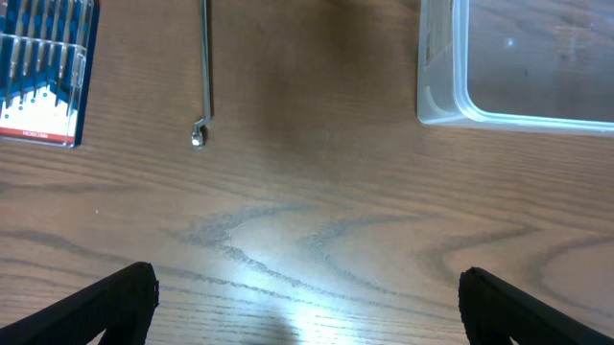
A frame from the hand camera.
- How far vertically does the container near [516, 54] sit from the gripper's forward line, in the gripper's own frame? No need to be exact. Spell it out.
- Five centimetres up.
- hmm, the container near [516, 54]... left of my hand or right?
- Right.
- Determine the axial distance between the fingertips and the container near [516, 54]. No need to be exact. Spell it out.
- Twenty-four centimetres.
